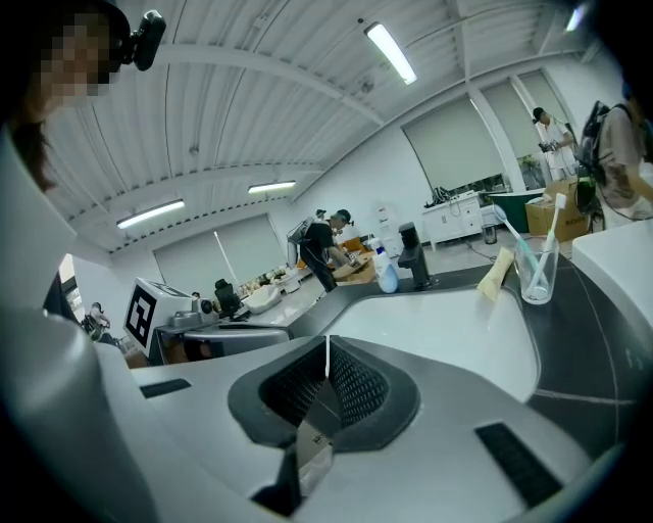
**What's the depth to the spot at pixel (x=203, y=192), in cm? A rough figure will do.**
247 cm.

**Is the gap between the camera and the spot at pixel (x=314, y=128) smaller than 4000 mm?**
Yes.

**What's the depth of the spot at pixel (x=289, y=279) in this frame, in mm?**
4313 mm.

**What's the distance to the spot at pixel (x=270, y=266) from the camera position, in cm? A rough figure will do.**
462 cm.

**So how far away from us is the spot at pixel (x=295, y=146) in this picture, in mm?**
2555 mm.

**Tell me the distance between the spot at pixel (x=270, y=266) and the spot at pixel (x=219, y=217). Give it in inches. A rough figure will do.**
81 in.

